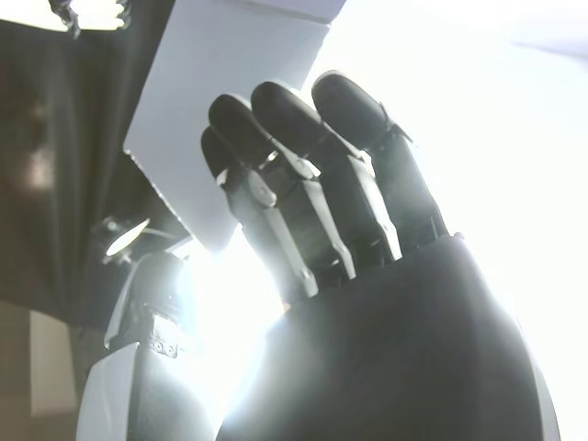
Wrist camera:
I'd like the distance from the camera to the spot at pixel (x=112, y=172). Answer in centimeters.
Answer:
73.8 cm or so.
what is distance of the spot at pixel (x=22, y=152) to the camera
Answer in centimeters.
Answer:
About 65.5 cm from the camera.
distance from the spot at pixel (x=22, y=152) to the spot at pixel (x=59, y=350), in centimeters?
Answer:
Roughly 168.3 cm.
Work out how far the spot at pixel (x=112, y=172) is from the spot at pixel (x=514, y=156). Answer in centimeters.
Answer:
Roughly 82.4 cm.
